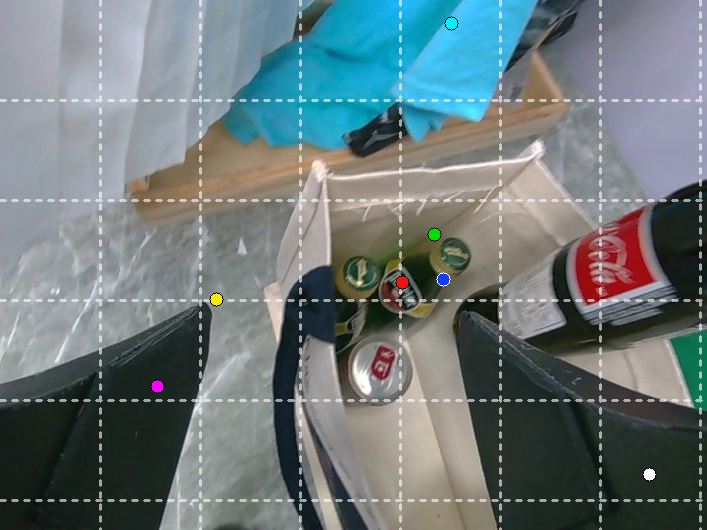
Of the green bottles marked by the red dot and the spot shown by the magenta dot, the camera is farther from the green bottles marked by the red dot.
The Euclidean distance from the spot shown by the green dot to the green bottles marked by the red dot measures 5 cm.
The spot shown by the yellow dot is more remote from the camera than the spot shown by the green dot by 10 cm.
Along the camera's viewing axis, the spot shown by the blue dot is 34 cm out.
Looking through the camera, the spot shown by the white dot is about 6 cm away.
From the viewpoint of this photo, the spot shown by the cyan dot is 30 cm away.
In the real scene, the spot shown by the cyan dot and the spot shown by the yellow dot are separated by 32 cm, point to point.
